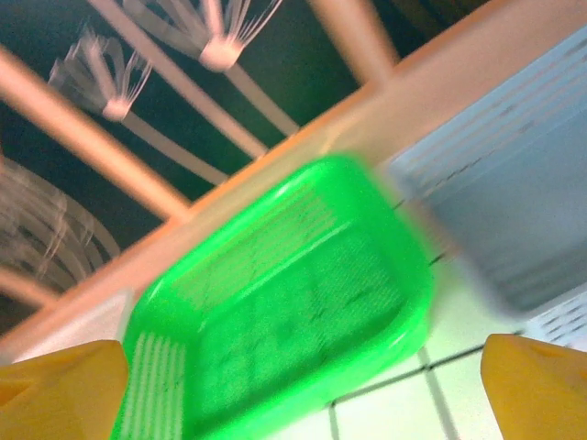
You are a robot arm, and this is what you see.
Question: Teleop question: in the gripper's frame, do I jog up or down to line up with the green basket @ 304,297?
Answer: down

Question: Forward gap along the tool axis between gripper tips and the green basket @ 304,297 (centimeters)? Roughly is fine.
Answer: 29 centimeters

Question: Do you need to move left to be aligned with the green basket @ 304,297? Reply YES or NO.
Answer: NO

